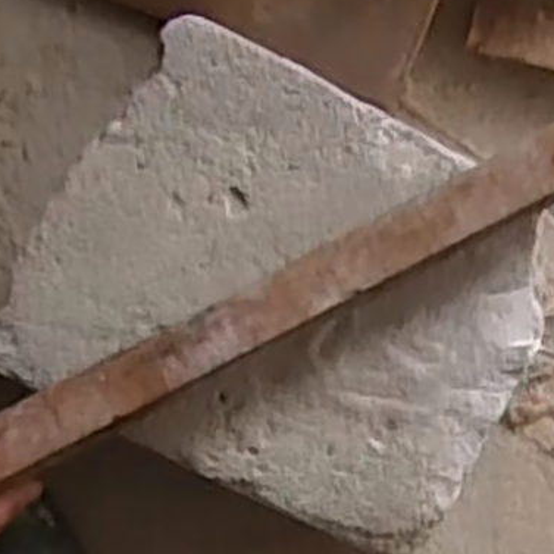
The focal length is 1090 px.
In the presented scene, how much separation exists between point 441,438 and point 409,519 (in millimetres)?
44

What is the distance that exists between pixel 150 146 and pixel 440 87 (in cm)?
16.5

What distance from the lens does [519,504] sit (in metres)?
0.605

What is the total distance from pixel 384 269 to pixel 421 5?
0.152 meters

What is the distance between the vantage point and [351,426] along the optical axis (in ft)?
1.761

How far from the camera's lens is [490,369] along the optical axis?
535mm

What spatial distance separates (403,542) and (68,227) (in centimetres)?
22.9

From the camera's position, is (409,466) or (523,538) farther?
(523,538)

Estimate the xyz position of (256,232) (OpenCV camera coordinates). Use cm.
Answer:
(-1.0, -2.1, 53.8)

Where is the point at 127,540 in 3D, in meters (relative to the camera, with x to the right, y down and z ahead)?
(-0.085, 0.150, 0.622)

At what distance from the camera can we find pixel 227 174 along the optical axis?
0.540m

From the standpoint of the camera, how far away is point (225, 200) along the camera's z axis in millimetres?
540

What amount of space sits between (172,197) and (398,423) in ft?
0.517

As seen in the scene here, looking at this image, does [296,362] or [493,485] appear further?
[493,485]

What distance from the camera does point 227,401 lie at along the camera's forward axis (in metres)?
0.541

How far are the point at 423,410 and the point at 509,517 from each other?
0.118 meters

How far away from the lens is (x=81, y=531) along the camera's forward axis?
61.8 centimetres

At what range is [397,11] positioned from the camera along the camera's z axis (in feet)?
1.874

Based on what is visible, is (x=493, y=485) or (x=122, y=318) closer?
(x=122, y=318)

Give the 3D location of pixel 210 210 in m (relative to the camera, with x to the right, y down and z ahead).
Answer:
(-0.032, -0.032, 0.540)

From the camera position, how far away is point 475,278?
53.2 cm
